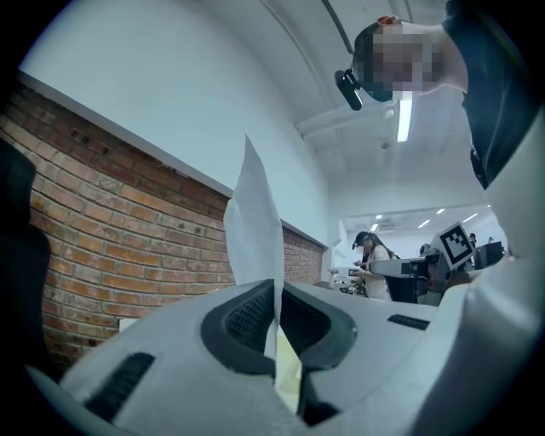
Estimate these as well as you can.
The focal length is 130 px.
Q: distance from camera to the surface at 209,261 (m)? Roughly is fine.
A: The camera is 0.64 metres from the surface at 209,261.
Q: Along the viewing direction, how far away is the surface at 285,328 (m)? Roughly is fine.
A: Its depth is about 0.09 metres.
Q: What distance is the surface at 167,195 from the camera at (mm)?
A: It's 487 millimetres away.
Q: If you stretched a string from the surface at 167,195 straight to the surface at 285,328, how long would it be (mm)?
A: Best guess: 661 millimetres.
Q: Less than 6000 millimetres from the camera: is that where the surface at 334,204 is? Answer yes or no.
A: yes
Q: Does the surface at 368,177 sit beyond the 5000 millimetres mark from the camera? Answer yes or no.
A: no
